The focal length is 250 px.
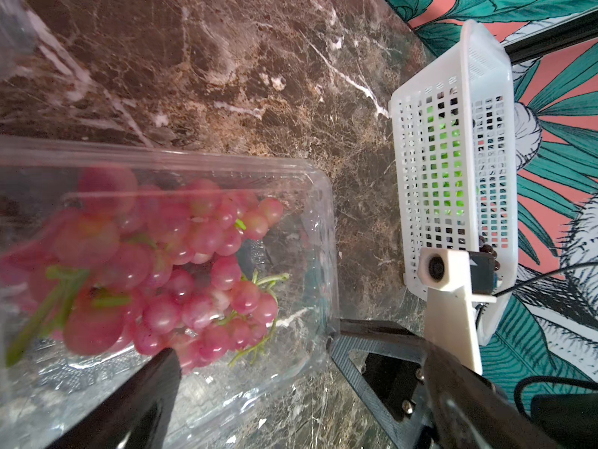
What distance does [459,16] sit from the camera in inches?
16.69

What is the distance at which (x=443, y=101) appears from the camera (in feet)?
0.92

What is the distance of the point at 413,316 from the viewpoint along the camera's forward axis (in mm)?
416

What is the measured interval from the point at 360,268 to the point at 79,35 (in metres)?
0.30

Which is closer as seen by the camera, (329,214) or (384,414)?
(384,414)

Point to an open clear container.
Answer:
[319, 232]

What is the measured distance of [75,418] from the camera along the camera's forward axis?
0.14 m

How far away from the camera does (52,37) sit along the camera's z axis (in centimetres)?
12.6

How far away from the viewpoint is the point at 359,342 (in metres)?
0.16

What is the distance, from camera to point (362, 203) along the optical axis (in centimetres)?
31.4

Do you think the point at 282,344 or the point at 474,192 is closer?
the point at 282,344

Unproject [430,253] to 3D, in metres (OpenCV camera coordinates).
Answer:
(0.101, 0.020, 0.193)

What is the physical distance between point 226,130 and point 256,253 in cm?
9.3

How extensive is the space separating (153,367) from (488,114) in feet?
1.85

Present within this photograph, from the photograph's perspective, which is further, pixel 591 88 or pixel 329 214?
pixel 591 88

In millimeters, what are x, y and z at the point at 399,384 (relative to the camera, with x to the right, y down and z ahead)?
(63, 94, 161)

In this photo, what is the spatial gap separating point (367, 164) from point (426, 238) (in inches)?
4.80

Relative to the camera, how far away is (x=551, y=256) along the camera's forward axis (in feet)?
1.54
